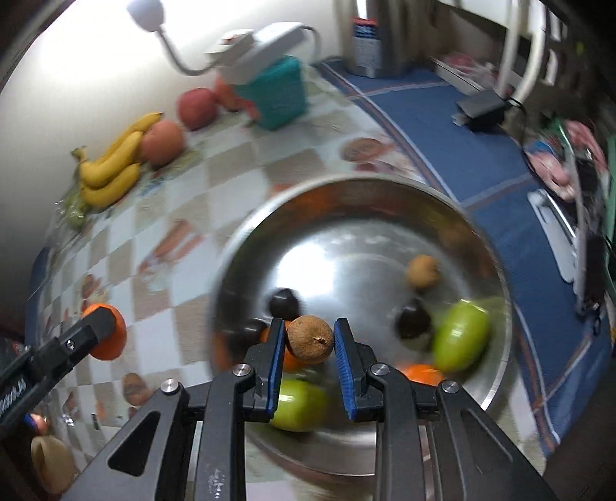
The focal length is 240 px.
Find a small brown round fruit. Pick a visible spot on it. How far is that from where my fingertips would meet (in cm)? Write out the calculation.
Where the fingertips would meet: at (308, 330), depth: about 12.9 cm
Small brown round fruit: at (310, 339), depth: about 11.3 cm
Ahead = object depth - fingertip depth = 11.3 - 12.9 = -1.6 cm
Right of the fingertips: about 0.1 cm
Down from the fingertips: about 0.0 cm
Straight-line distance = sqrt(ahead^2 + right^2 + down^2) = sqrt((-1.6)^2 + 0.1^2 + 0.0^2) = 1.6 cm
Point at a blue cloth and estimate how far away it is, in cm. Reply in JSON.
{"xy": [442, 127], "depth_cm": 23.1}
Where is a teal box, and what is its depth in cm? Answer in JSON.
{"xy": [279, 93], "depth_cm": 22.8}
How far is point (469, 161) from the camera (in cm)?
20.7
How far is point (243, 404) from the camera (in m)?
0.066
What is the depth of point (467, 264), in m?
0.158
